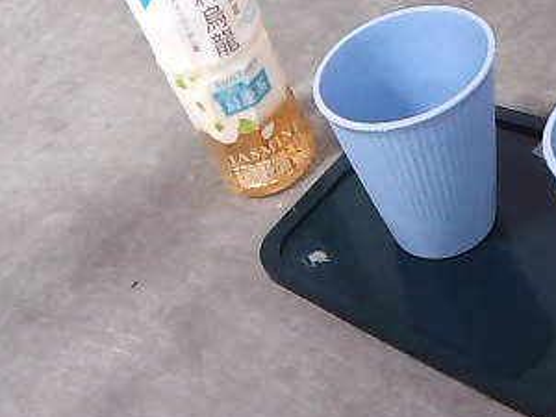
Report the point-to-point distance between the spot at (454,275) and the spot at (419,197).
[1] 6 mm [2] 13 mm [3] 55 mm [4] 27 mm
-> [3]
Report the point-to-point distance between the spot at (63,273) and the spot at (178,45).
[1] 280 mm [2] 185 mm
-> [2]
Report the point-to-point distance between the spot at (382,134) and the spot at (417,304).
[1] 175 mm [2] 60 mm [3] 35 mm [4] 102 mm
-> [4]
How far is the spot at (178,45) from me, looking through this camera?
[1] 288 mm [2] 123 mm [3] 441 mm [4] 188 mm
-> [3]
how much further back is the spot at (63,273) compared to the spot at (454,275)
[1] 309 mm [2] 112 mm [3] 186 mm
-> [2]
Quick one: depth of the spot at (382,134)?
[1] 371 mm [2] 688 mm [3] 1275 mm [4] 200 mm
-> [1]
